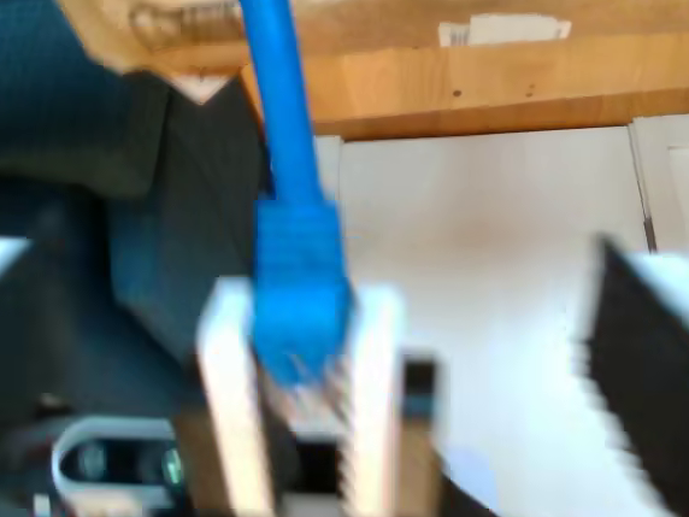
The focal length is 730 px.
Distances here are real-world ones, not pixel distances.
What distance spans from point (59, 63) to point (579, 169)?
1441mm

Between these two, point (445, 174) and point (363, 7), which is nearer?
point (363, 7)

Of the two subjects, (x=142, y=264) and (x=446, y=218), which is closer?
(x=142, y=264)

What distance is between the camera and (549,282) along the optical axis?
5.788 ft

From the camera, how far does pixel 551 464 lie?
152.5cm

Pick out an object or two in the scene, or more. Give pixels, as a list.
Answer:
- plug (300, 276)

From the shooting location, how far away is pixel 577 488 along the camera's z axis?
149.4 centimetres

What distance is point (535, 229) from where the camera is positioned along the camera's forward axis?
6.099ft

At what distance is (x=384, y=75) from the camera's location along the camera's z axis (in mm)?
615

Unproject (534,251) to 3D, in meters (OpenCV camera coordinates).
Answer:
(0.469, -0.018, 1.820)

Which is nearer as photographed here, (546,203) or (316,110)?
(316,110)

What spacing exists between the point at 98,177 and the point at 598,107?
150.1 centimetres

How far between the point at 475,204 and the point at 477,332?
1.248ft

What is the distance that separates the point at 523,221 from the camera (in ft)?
6.16

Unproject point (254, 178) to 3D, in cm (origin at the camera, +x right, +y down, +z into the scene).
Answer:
(-16.8, -14.9, 137.0)

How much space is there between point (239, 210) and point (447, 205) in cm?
79.3

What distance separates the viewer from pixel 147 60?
1.409ft

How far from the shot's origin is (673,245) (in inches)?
71.09
